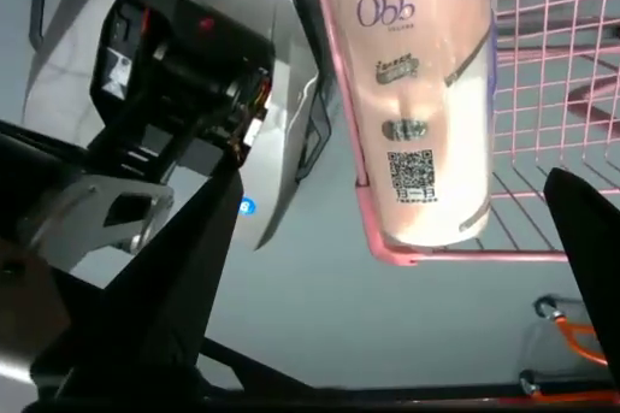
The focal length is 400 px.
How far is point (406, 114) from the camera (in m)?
0.217
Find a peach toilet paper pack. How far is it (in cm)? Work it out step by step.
Location: (415, 100)
Edges: (352, 114), (491, 111)
Size in the image = √((491 − 352)² + (114 − 111)²) = 139 px
Physical size ≈ 8.1 cm
Distance from the camera = focal length × physical size ÷ size in the image = 400 × 8.1 ÷ 139 = 23.3 cm
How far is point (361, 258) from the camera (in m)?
1.178
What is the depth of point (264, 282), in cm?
128.6
